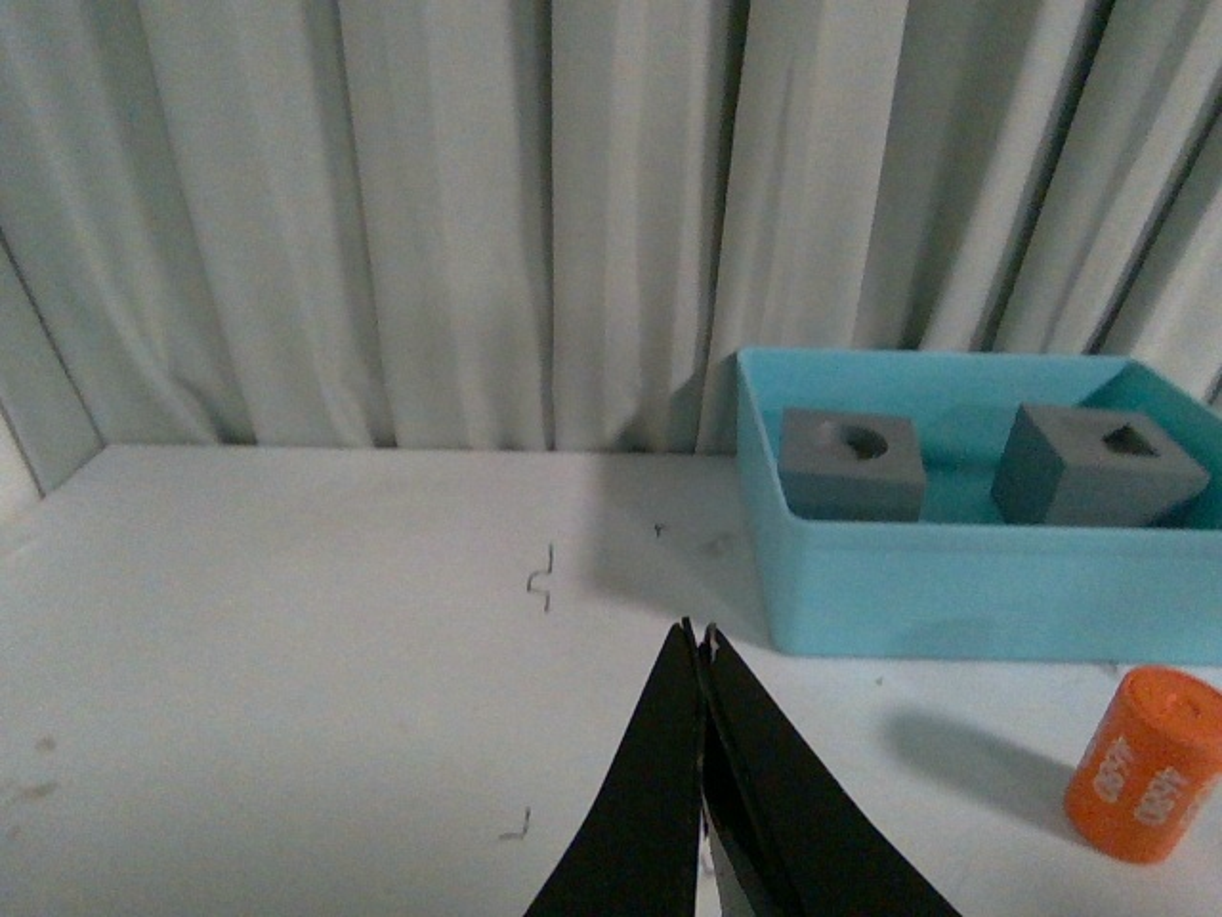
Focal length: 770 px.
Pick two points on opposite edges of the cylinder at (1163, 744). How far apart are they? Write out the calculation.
Physical size: about 9.4 cm
Edge pixels: (1107, 855), (1197, 678)
Size in the image = sqrt((1197 - 1107)^2 + (855 - 678)^2) = 199 px
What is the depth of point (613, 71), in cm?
47.8
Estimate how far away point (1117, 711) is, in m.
0.334
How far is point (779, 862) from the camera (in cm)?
6.3
